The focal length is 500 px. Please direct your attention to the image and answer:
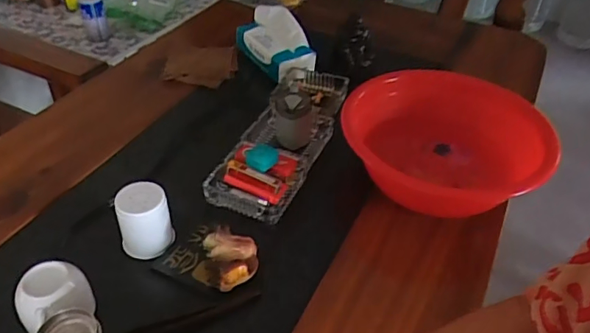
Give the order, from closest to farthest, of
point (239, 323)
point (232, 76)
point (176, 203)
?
point (239, 323), point (176, 203), point (232, 76)

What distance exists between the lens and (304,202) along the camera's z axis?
2.371 ft

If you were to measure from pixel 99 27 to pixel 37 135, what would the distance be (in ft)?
2.180

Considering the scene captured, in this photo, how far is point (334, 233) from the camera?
69.8 cm

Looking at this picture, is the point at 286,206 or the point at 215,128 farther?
the point at 215,128

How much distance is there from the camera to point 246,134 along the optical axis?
826mm

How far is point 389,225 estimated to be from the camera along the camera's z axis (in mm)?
708

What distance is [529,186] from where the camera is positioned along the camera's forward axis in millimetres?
644

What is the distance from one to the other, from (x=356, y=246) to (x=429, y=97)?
0.319 metres

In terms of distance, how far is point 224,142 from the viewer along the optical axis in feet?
2.926

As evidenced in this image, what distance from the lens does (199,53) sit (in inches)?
39.59

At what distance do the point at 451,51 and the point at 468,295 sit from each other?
2.107 ft

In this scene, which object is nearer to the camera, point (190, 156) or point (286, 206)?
point (286, 206)

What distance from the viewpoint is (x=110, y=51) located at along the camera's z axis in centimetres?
133.0

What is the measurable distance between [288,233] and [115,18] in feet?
3.244

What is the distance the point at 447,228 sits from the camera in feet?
2.339

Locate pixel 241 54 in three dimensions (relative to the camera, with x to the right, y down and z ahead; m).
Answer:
(-0.104, -0.218, 0.986)

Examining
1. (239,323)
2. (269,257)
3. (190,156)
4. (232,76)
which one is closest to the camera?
(239,323)

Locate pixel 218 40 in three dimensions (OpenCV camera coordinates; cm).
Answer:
(-17.0, -28.2, 112.7)

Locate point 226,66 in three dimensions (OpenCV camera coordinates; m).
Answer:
(-0.131, -0.191, 0.962)

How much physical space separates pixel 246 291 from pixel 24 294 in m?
0.240

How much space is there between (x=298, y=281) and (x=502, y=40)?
828 mm

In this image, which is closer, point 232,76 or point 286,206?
point 286,206
